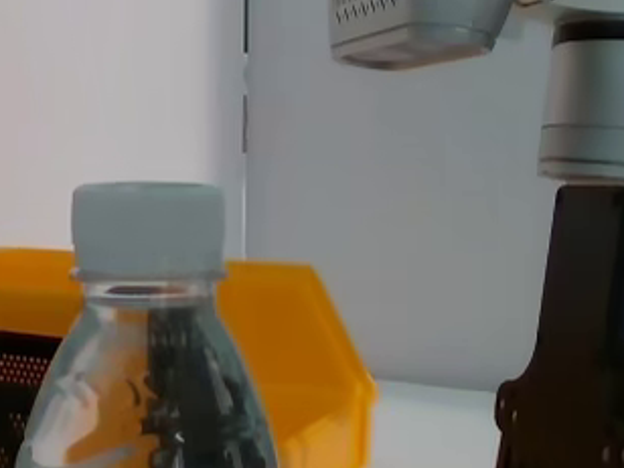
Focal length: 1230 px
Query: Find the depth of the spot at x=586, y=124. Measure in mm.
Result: Roughly 386mm
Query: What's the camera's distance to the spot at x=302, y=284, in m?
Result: Roughly 0.598m
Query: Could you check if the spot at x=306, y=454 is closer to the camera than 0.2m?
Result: No
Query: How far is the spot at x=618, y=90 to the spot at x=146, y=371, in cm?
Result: Roughly 20.2cm
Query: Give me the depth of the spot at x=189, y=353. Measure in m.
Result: Roughly 0.243m
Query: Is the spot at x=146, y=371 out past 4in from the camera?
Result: Yes
